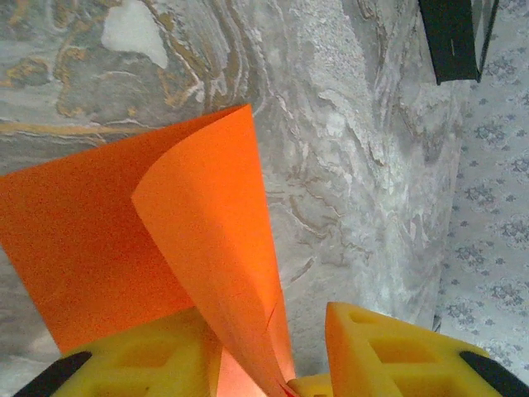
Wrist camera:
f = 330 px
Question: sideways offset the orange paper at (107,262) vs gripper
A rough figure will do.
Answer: 5 cm left

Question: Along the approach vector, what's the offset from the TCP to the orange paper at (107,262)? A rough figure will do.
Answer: 1 cm

